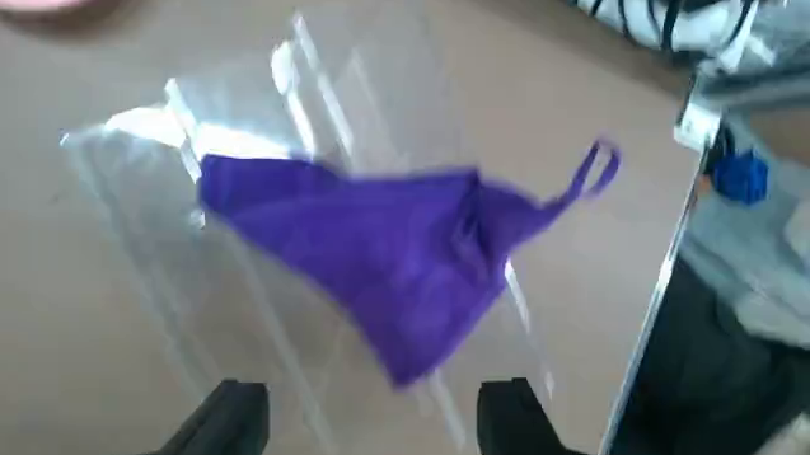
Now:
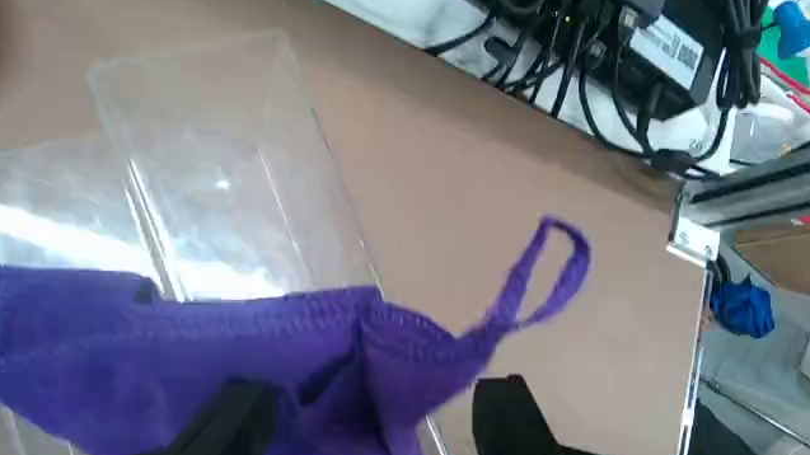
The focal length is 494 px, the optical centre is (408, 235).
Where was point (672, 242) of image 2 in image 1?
[678, 128]
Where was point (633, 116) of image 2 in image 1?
[662, 15]
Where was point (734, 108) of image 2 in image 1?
[757, 0]
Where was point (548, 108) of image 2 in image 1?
[588, 9]
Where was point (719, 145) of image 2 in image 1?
[735, 39]
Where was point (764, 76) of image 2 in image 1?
out of view
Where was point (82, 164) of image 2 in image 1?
[220, 63]
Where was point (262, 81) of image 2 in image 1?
out of view
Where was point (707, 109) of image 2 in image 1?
[731, 4]
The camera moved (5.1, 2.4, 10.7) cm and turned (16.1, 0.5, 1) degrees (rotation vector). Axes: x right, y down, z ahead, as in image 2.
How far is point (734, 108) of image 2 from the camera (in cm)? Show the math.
Match in image 1: (757, 0)
Lens distortion: small
With the camera's turn undone = (757, 0) rotated by (-16.1, -0.5, -1) degrees = (718, 149)
Parallax in y = 149 - 108 = 41 px
Pixels from centre = 149 - 235 = -86 px
Depth = (focal length * move down - pixels from centre * move ahead) / parallax = (494 * 2.4 - (-86) * 10.7) / 41 = (1185.6 - (-920.2)) / 41 = 2105.8 / 41 = 51.4 cm
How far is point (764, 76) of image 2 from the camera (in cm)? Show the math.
Match in image 1: out of view, so can't triangulate
Estimated depth ~ 132.5 cm
